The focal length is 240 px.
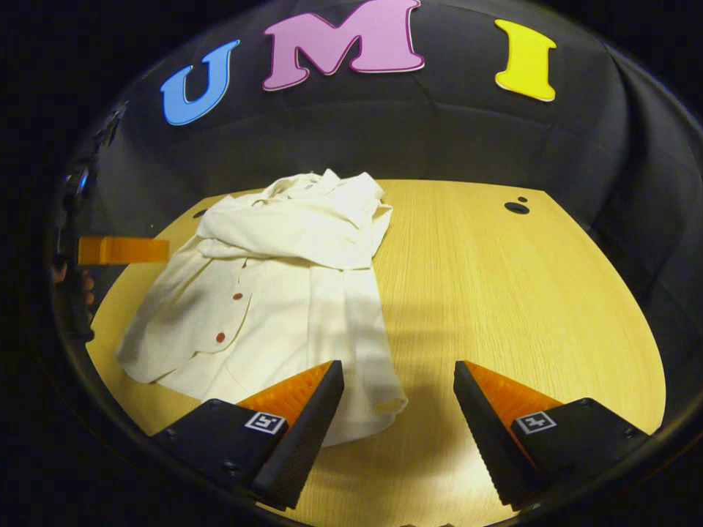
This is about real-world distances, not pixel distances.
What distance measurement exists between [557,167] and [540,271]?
1.386 ft

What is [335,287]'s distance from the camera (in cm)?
26.4

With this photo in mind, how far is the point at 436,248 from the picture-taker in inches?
12.13

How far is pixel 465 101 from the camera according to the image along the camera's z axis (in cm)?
33.5

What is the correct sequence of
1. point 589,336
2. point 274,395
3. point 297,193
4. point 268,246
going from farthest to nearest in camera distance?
point 297,193
point 268,246
point 589,336
point 274,395

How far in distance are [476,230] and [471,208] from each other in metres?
0.09

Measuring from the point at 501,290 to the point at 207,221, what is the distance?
0.48 metres

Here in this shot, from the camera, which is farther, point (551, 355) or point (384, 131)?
point (384, 131)

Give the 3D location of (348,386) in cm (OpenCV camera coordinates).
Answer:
(-0.7, 11.5, 17.0)

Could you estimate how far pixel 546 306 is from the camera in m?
0.19

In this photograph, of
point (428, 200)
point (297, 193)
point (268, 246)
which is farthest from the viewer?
point (297, 193)

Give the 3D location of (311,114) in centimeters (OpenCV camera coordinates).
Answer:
(-11.3, -38.8, 43.6)

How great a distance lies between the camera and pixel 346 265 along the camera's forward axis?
283 millimetres

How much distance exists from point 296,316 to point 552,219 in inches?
18.99

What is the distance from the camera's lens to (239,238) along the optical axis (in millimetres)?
337

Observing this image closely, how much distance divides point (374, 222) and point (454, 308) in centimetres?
17.9

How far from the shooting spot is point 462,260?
0.916 feet

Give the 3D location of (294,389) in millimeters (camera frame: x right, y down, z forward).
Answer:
(-35, 75, 108)

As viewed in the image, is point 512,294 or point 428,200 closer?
point 512,294

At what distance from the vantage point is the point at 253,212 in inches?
13.71

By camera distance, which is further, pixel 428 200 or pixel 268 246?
pixel 428 200

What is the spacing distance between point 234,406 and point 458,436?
6.32 inches

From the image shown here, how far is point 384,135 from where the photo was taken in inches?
17.98
